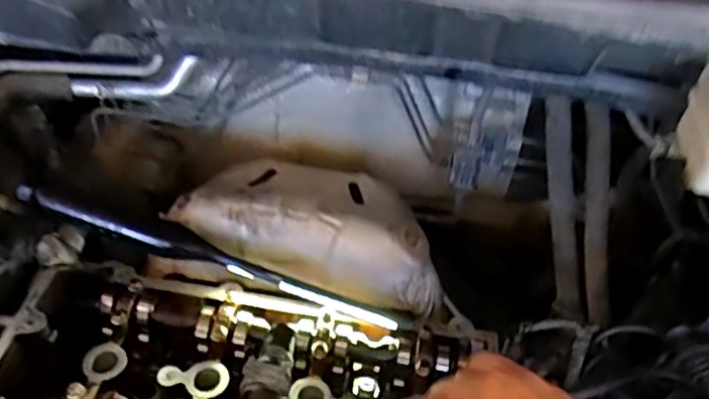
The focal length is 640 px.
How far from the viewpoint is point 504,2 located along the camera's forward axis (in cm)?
39.1

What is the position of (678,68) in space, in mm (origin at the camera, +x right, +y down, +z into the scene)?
(251, -102, 501)

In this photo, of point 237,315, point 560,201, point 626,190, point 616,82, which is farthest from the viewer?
point 626,190

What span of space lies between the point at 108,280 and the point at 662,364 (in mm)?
513

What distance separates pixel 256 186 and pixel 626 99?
0.356 metres

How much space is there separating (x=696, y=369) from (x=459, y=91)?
15.72 inches

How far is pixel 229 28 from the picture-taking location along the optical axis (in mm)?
544

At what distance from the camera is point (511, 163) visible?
79.8 cm

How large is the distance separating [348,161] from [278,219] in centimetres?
20.9

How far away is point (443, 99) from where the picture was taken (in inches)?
29.96

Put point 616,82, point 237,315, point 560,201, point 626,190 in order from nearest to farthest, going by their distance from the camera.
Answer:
point 616,82, point 237,315, point 560,201, point 626,190

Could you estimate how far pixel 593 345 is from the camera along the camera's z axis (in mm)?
551

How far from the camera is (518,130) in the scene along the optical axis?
77.7 centimetres

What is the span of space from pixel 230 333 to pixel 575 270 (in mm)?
385

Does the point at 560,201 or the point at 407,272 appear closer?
the point at 407,272

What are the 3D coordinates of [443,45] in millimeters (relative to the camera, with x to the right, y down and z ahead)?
(71, -124, 518)

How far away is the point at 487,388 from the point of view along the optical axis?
0.388 m

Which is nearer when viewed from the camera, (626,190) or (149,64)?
(149,64)

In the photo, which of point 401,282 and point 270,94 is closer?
point 401,282

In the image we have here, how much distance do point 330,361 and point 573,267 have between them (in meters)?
0.305

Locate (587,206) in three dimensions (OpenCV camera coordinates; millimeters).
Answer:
(256, 7, 708)

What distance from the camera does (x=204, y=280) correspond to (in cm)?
66.8

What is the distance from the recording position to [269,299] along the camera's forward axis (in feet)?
2.083
